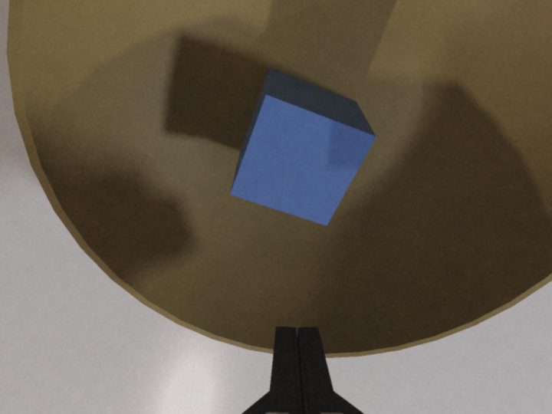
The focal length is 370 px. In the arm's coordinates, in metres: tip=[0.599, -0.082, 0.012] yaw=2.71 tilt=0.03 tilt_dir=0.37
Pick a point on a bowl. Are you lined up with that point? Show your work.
Bowl: pixel (241, 269)
Where the gripper would land: (291, 244)
Gap right in the image ≈ -0.023 m
Gap up in the image ≈ -0.006 m
Image right, in the arm's axes = (cos(yaw), sin(yaw)) = (cos(2.71), sin(2.71)) = (-0.908, 0.418)
Image up, in the arm's axes = (-sin(yaw), cos(yaw)) = (-0.418, -0.908)
Move = gap right · image right + gap up · image up = -0.023 · (-0.908, 0.418) + (-0.006) · (-0.418, -0.908) = (0.023, -0.004) m
Target = tip + move = (0.599, -0.082) + (0.023, -0.004) = (0.622, -0.086) m
Length of the move = √(0.023² + (-0.004)²) = 0.023 m
Lined up (within 0.02 m)? 0.023 ≥ 0.02, so no
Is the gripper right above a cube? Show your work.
Cube: pixel (300, 148)
Where the gripper would land: (291, 244)
Gap right in the image ≈ -0.001 m
Gap up in the image ≈ 0.060 m
Image right, in the arm's axes = (cos(yaw), sin(yaw)) = (cos(2.71), sin(2.71)) = (-0.908, 0.418)
Image up, in the arm's axes = (-sin(yaw), cos(yaw)) = (-0.418, -0.908)
Move = gap right · image right + gap up · image up = -0.001 · (-0.908, 0.418) + 0.060 · (-0.418, -0.908) = (-0.024, -0.055) m
Target = tip + move = (0.599, -0.082) + (-0.024, -0.055) = (0.575, -0.137) m
Length of the move = √((-0.024)² + (-0.055)²) = 0.060 m
Lined up (within 0.02 m)? 0.060 ≥ 0.02, so no
